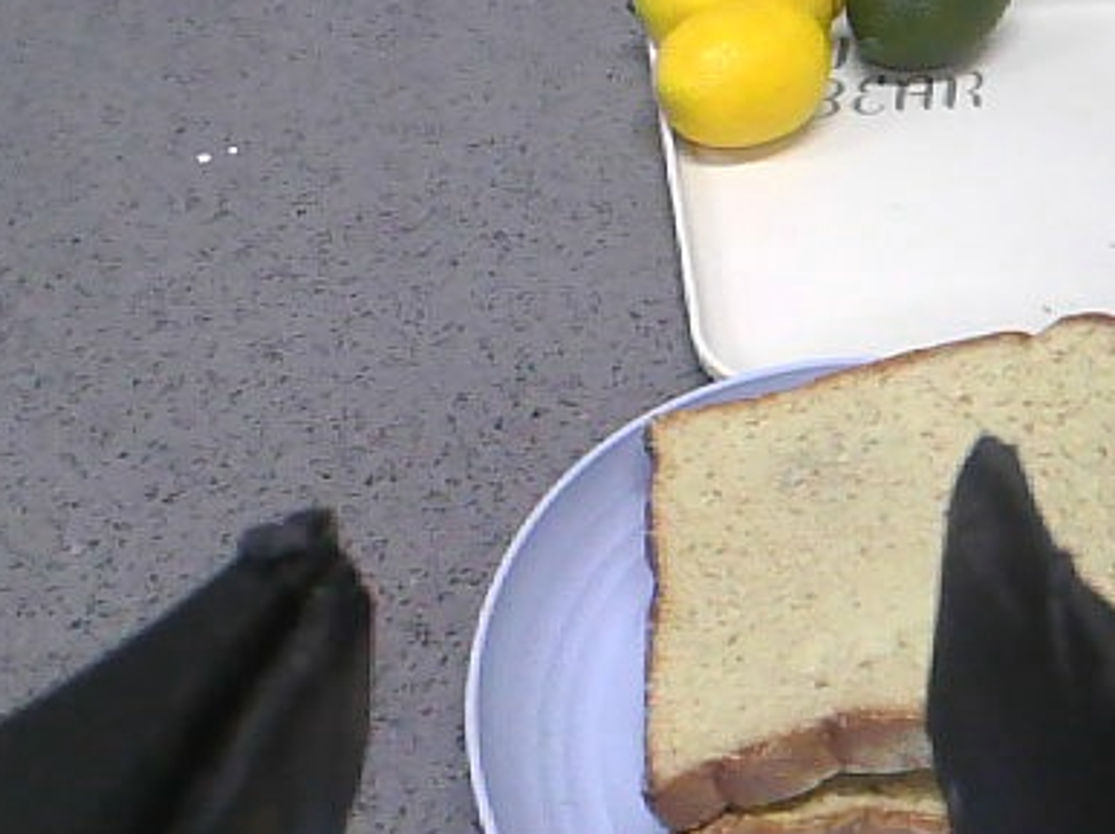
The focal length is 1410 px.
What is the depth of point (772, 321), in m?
0.49
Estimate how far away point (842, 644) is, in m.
0.31
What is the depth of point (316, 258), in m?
0.52
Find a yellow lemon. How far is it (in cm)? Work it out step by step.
Pixel: (743, 67)
Edge pixels: (657, 72), (827, 72)
Span in pixels = 827 - 657 = 170 px
Physical span ~ 6.7 cm
Depth = focal length * physical span / span in pixels = 1410 * 6.7 / 170 = 55.6 cm
